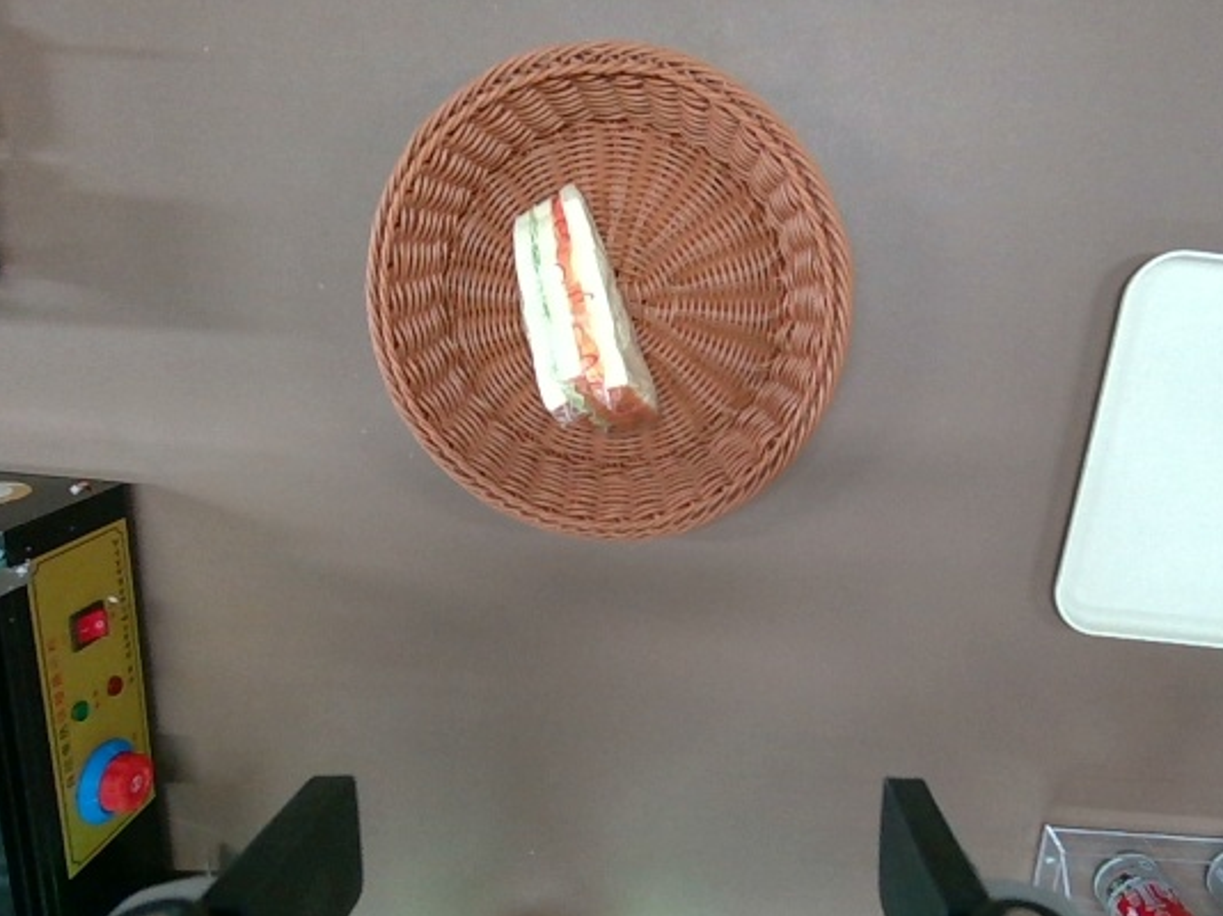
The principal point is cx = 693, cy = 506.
Please provide the camera-relative position of the sandwich as an (x, y, z) triple in inches, using the convention x right, y down, z forward.
-2.5, -4.3, 19.5

